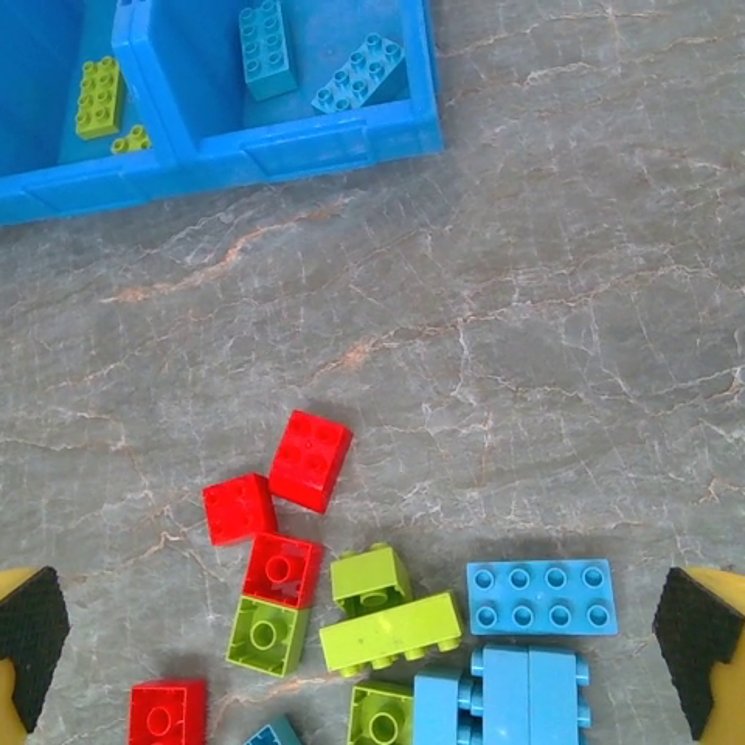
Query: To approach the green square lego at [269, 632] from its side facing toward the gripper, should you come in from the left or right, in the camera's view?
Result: Right
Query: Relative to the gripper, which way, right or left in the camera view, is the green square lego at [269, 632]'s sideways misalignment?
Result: Left
